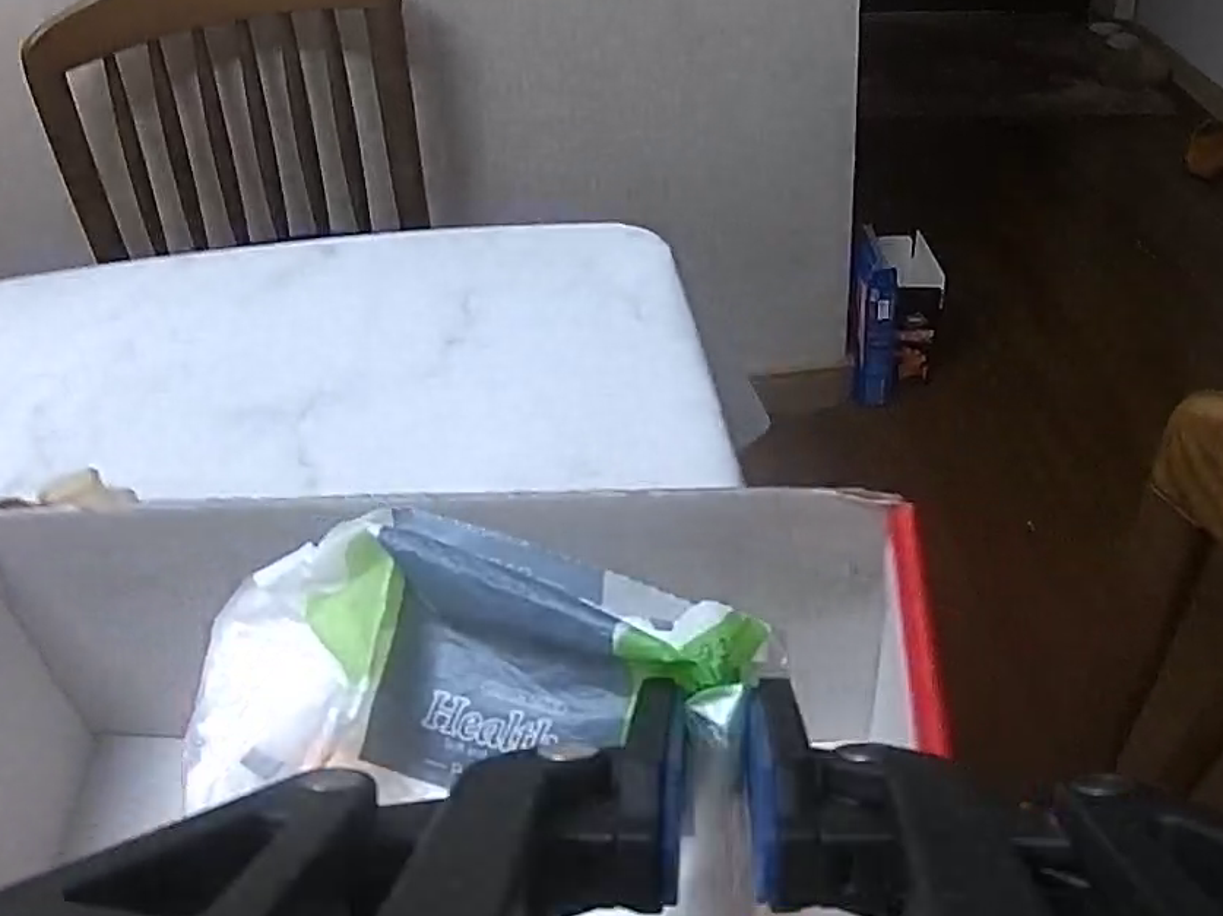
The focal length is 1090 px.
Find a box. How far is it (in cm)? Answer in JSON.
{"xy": [900, 279], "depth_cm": 153.2}
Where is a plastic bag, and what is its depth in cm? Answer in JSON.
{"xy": [405, 649], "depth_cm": 16.1}
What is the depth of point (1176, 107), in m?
2.49
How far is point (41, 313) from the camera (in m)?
0.55
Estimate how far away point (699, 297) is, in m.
1.49
